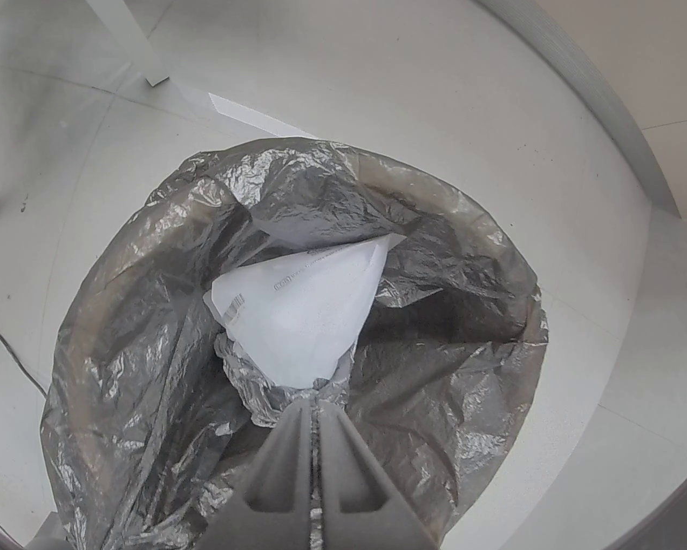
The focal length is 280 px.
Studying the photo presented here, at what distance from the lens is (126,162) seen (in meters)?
0.259

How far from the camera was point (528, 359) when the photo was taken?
0.400 feet

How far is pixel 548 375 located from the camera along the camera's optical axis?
505 mm

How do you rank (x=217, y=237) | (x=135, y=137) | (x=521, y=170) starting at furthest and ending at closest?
1. (x=521, y=170)
2. (x=135, y=137)
3. (x=217, y=237)

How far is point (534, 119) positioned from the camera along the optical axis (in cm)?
42.3

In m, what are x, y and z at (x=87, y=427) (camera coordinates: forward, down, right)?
(0.071, 0.060, -0.094)

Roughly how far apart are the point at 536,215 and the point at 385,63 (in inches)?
14.10

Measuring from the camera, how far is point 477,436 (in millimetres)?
135

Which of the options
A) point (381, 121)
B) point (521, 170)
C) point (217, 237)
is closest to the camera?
point (217, 237)

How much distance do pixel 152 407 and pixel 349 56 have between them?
42.8cm

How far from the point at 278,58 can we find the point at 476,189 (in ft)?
1.110

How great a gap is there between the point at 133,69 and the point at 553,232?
0.724 meters

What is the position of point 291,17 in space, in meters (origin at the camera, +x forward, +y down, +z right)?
(0.287, -0.353, -0.061)

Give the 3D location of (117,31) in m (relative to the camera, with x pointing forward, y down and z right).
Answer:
(0.147, -0.225, -0.202)

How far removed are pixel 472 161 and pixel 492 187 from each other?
5.5cm

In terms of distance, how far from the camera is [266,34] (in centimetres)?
28.3

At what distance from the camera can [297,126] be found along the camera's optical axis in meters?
0.313

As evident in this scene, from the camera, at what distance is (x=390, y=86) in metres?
0.340

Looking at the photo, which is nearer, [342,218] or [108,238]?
[342,218]

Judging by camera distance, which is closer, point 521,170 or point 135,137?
point 135,137

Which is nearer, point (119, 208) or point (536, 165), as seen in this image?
point (119, 208)

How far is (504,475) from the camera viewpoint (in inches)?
19.80

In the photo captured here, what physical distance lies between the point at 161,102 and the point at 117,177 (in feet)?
0.358
